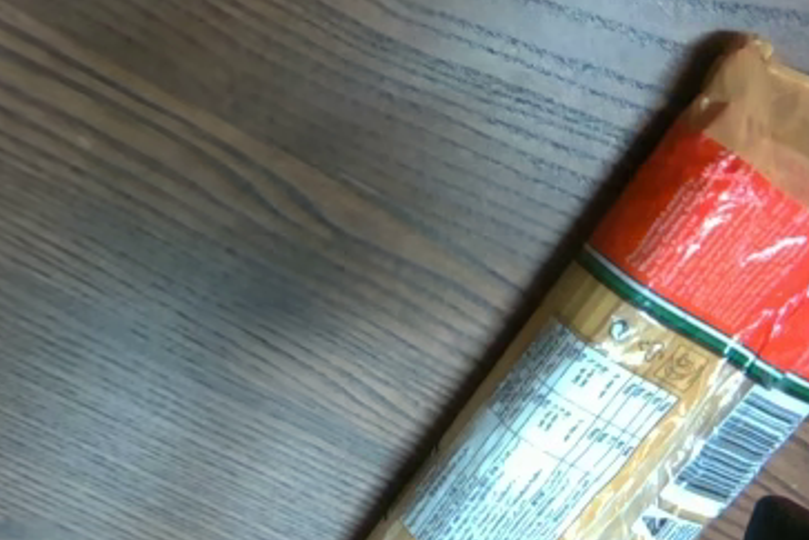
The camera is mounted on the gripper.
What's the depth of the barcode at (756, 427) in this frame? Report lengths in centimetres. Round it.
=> That's 20 cm.
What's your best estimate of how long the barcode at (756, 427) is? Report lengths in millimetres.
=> 39 mm, roughly.
